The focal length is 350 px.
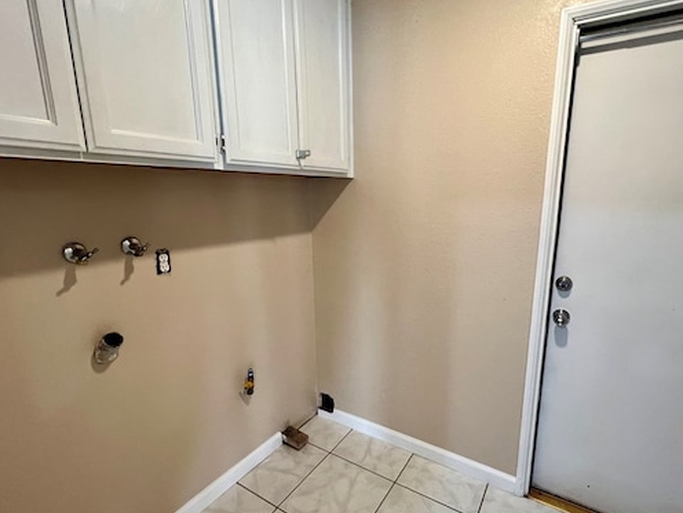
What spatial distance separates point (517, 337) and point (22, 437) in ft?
5.64

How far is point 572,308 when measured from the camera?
1357 mm

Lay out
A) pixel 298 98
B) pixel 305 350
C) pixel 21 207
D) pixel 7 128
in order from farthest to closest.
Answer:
pixel 305 350 → pixel 298 98 → pixel 21 207 → pixel 7 128

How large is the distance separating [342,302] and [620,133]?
144cm

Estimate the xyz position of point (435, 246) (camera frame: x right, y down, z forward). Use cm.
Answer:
(44, -5, 157)

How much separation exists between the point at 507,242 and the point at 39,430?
171 cm

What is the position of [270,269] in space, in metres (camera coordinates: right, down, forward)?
(-0.35, 0.07, 1.79)

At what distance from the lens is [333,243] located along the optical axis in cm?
191

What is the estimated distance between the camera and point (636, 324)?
124cm

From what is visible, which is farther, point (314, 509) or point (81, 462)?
point (314, 509)

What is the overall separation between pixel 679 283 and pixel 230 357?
71.9 inches

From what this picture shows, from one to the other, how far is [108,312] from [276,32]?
1134 mm

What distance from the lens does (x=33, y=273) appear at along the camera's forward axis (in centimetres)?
107

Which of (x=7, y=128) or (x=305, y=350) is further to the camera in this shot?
(x=305, y=350)

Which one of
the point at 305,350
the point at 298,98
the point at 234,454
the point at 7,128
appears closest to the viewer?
the point at 7,128

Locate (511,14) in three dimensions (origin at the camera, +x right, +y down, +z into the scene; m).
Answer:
(0.63, -0.89, 1.26)

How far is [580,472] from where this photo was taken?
143cm

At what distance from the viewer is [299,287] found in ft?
6.46

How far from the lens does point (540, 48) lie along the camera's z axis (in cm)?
122

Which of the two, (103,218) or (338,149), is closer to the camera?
(103,218)

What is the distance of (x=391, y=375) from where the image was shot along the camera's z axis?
185cm

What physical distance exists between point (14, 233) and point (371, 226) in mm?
1270

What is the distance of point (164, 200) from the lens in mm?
1351
